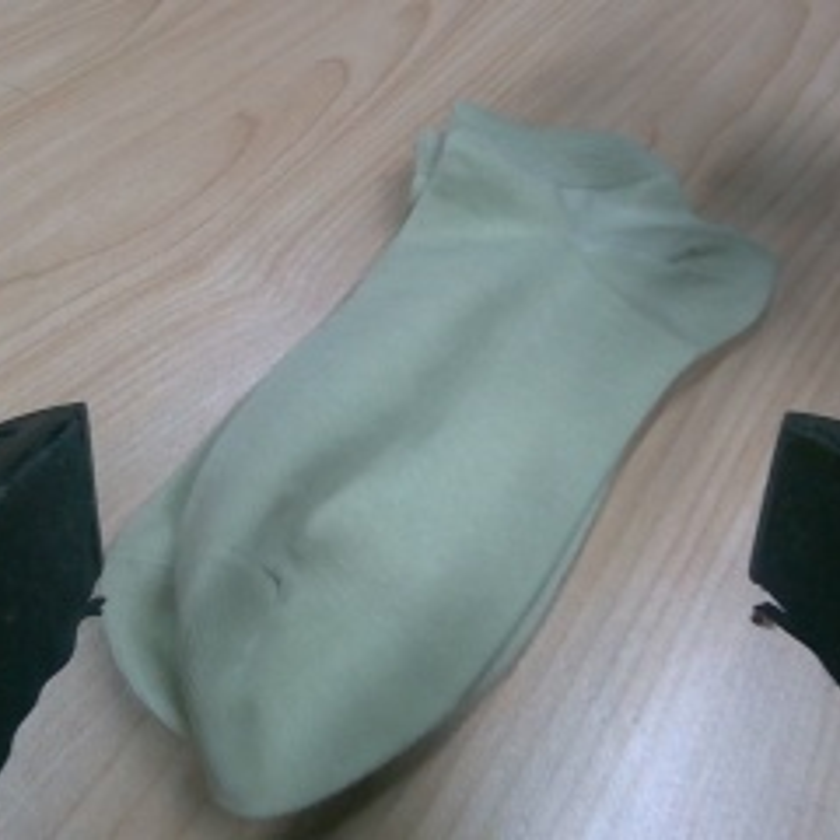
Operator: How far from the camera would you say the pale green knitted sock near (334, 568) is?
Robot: It's 14.2 cm away.
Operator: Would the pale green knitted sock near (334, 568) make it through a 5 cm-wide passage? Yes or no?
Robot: No.
